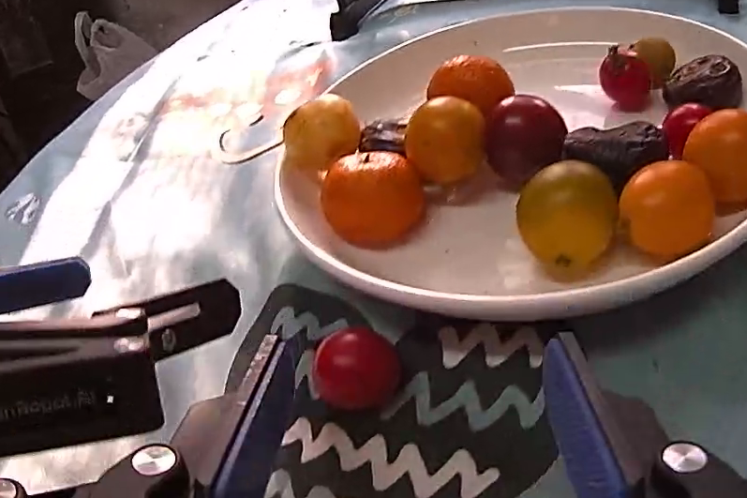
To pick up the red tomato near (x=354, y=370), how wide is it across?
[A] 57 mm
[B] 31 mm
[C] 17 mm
[B]
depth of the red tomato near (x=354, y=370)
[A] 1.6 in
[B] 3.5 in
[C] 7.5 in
[C]
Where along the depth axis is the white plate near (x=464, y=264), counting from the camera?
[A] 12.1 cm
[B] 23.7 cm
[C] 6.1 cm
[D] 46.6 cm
[B]
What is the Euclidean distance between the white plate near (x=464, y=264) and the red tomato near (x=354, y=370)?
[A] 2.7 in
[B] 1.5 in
[A]
